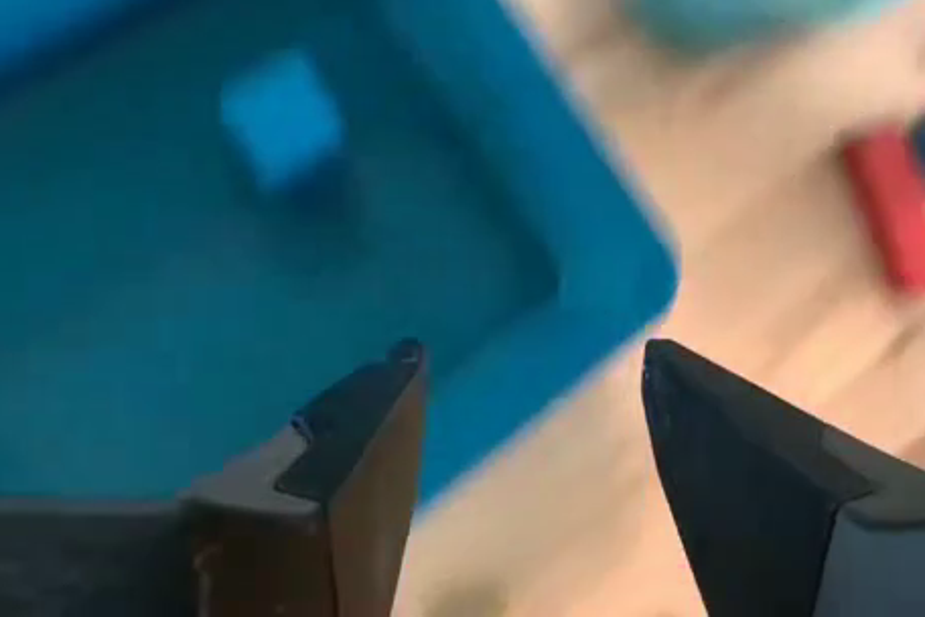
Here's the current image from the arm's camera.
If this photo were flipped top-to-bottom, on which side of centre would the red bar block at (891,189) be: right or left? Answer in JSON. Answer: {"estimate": "right"}
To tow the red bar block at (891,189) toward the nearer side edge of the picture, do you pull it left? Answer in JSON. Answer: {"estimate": "no"}
